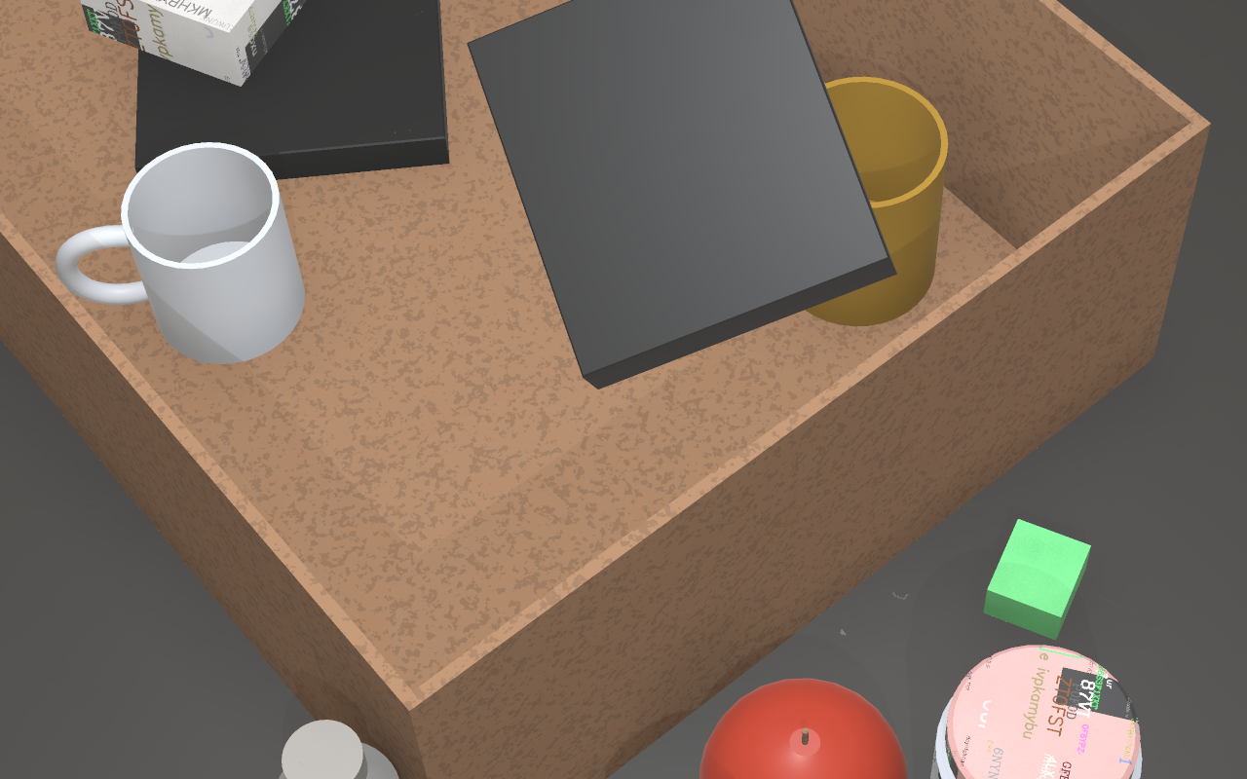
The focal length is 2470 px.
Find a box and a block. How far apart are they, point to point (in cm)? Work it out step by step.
Box: pixel (677, 172), depth ~ 105.4 cm
Block: pixel (1037, 578), depth ~ 104.8 cm
Gap in the image plane ~ 23.1 cm
Depth gap = 105.4 - 104.8 = 0.6 cm
Total distance = sqrt(gap in the image plane**2 + depth gap**2) = sqrt(23.1**2 + 0.6**2) = 23.1 cm
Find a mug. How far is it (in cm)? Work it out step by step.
Pixel: (202, 226)
Edge pixels: (129, 187), (278, 343)
Apparent size = sqrt((278 - 129)**2 + (343 - 187)**2) = 216 px
Physical size ~ 10.0 cm
Distance = focal length * physical size / apparent size = 2470 * 10.0 / 216 = 114.4 cm
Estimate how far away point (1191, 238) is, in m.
1.167
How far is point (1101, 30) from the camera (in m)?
1.239
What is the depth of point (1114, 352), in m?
1.091
